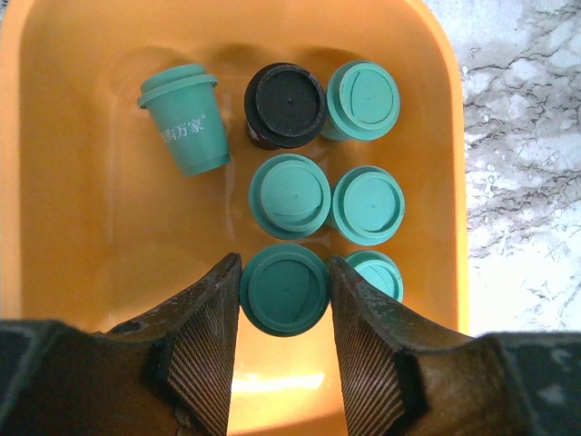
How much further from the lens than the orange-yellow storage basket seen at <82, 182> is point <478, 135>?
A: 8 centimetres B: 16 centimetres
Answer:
A: 8 centimetres
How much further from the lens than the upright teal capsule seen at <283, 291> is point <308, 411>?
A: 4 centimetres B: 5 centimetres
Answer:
B: 5 centimetres
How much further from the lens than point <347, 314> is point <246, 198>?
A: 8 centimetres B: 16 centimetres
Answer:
A: 8 centimetres
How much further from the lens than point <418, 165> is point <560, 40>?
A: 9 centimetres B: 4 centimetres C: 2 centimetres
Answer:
A: 9 centimetres
